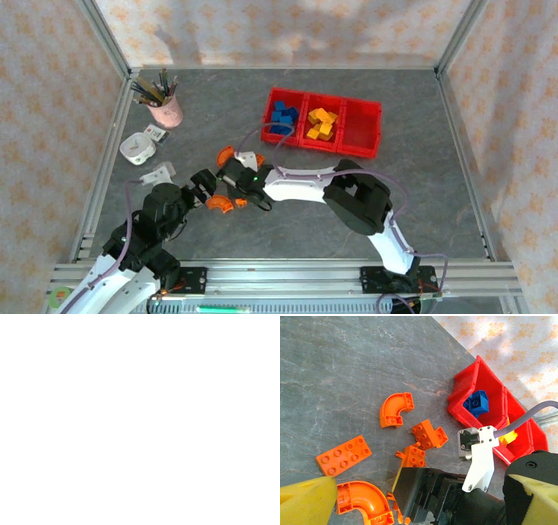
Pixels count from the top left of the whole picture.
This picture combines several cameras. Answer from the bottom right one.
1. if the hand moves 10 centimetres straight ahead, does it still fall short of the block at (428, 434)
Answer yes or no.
yes
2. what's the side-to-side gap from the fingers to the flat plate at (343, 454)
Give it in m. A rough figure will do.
0.10 metres left
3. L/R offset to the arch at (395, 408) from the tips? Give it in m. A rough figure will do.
0.04 metres left
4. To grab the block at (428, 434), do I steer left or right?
right
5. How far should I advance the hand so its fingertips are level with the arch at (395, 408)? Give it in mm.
204 millimetres
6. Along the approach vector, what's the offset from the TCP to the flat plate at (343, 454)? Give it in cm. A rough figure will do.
11 centimetres
